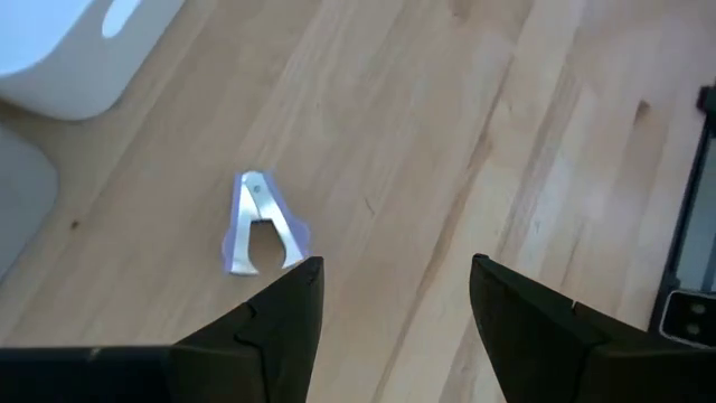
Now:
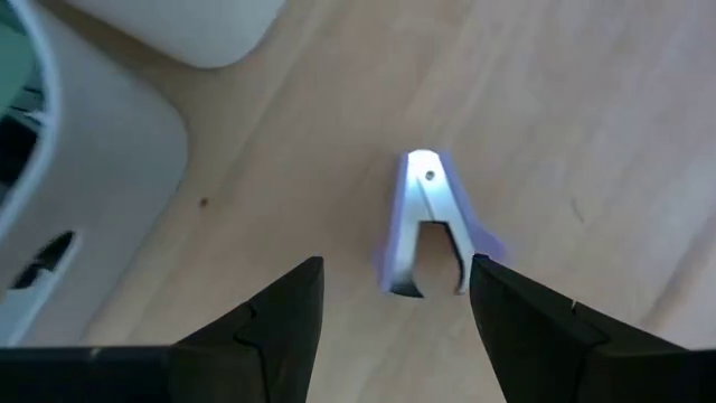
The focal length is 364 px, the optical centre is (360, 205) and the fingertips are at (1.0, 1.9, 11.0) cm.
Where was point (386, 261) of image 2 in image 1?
[227, 251]
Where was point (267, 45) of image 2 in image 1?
[122, 104]
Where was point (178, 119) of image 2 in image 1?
[46, 160]
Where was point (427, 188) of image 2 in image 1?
[256, 197]
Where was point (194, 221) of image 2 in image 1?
[67, 239]
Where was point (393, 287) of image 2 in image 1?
[232, 268]
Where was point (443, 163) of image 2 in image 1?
[266, 180]
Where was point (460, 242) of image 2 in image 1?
[282, 233]
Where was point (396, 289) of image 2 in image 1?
[235, 268]
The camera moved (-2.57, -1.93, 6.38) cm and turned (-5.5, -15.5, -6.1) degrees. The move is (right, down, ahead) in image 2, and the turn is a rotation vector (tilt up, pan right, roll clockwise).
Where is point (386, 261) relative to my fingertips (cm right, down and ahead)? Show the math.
Same point in image 1: (227, 251)
Lens distortion: small
With the camera's turn undone = (227, 251) rotated by (5.5, 15.5, 6.1) degrees = (329, 206)
Parallax in x = 329 - 386 = -57 px
Pixels from centre = 329 - 360 = -31 px
Depth = (focal length × move right - pixels from centre × move ahead) / parallax = (364 × (-2.57) - (-31) × 6.38) / (-57) = (-935.48 - (-197.78)) / (-57) = -737.7 / (-57) = 12.9 cm
Right of the camera = (x - centre x) × depth / focal length = (386 - 360) × 12.9 / 364 = 0.9 cm
Down from the camera = (y - centre y) × depth / focal length = (261 - 205) × 12.9 / 364 = 2.0 cm
Offset = (right, down, depth) - fingertips = (0.9, 2.0, 12.9) - (1.0, 1.9, 11.0) = (-0.1, 0.1, 1.9) cm
Between the fingers? no
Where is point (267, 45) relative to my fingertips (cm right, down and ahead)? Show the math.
Same point in image 1: (122, 104)
Lens distortion: small, but the point shifts too little to triangulate reliably
Depth ≈ 13.7 cm
Right of the camera = (x - centre x) × depth / focal length = (267 - 360) × 13.7 / 364 = -3.5 cm
Down from the camera = (y - centre y) × depth / focal length = (45 - 205) × 13.7 / 364 = -6.0 cm
Offset = (right, down, depth) - fingertips = (-3.5, -6.0, 13.7) - (1.0, 1.9, 11.0) = (-4.5, -7.9, 2.7) cm
Between the fingers? no
